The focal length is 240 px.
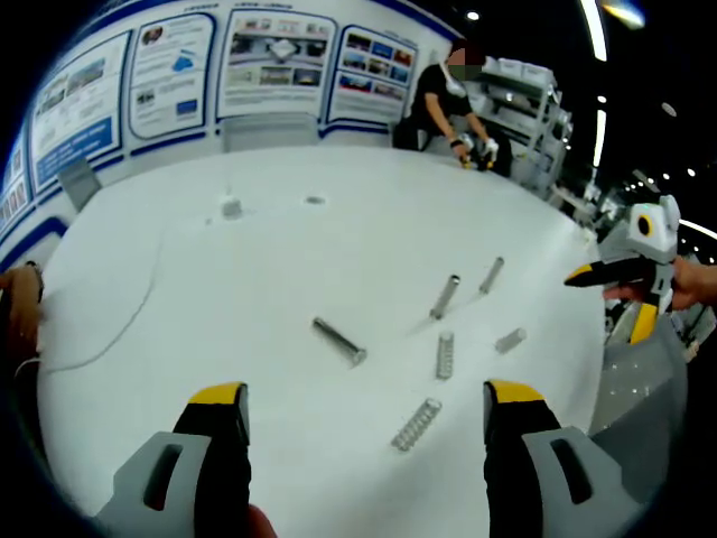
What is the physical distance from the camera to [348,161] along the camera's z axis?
750 millimetres

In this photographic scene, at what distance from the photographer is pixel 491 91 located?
8.299 ft

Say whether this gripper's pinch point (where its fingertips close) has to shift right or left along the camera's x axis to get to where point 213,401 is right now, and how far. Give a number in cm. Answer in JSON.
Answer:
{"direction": "left", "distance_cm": 6.3}

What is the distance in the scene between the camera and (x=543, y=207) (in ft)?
3.376

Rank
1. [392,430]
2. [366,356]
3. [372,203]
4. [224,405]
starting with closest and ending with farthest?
1. [224,405]
2. [392,430]
3. [366,356]
4. [372,203]

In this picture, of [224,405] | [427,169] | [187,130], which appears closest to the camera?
[224,405]

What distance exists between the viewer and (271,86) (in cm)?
138.1

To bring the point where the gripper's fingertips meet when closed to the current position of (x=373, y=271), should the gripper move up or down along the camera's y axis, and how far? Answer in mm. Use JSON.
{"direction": "up", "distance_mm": 62}

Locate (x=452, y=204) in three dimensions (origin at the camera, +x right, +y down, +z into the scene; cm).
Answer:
(24.2, -19.0, 59.5)

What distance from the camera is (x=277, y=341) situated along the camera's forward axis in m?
0.206

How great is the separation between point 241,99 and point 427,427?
84.63 inches

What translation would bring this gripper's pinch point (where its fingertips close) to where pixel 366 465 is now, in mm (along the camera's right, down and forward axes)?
(0, 82, 18)

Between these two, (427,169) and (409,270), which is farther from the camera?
(427,169)

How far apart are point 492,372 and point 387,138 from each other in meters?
2.716

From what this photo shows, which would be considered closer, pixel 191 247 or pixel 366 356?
pixel 366 356

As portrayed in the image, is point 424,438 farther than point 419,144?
No

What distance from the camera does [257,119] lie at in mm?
725

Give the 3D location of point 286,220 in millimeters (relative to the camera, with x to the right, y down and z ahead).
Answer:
(-127, -90, 374)

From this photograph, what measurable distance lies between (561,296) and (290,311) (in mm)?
489

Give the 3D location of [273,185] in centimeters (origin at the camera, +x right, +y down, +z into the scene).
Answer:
(-20.2, -20.3, 48.9)

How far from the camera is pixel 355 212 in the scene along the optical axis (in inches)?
17.15

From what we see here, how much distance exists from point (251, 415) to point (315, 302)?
0.448 ft

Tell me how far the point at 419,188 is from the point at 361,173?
17.6 centimetres

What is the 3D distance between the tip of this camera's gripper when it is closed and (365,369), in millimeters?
89

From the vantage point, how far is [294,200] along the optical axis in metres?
0.440

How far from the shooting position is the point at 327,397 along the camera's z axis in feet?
0.571
